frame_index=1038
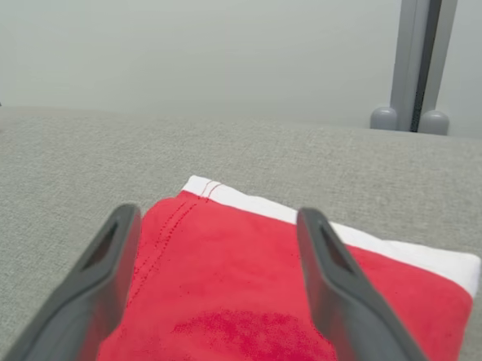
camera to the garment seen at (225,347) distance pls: 0.132 meters
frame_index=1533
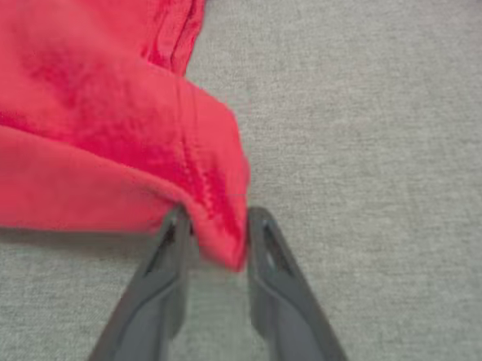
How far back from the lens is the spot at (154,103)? 0.128 meters
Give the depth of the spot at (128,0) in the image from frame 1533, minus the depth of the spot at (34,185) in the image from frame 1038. -0.120 meters
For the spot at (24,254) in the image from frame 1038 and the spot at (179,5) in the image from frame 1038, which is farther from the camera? the spot at (179,5) in the image from frame 1038
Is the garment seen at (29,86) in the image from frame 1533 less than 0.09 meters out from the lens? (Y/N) N
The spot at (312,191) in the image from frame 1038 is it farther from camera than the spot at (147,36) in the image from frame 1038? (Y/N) N
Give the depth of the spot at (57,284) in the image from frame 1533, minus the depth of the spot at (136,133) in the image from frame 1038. -0.264 meters
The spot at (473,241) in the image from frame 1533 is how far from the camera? 0.142 meters
